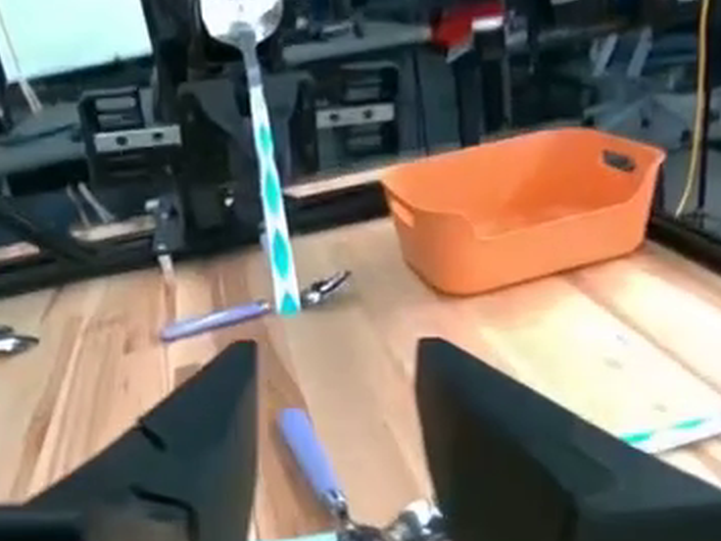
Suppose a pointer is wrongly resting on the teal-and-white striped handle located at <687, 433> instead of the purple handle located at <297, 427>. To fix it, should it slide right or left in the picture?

left

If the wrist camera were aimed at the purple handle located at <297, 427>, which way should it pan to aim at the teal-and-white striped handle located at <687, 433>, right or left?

right

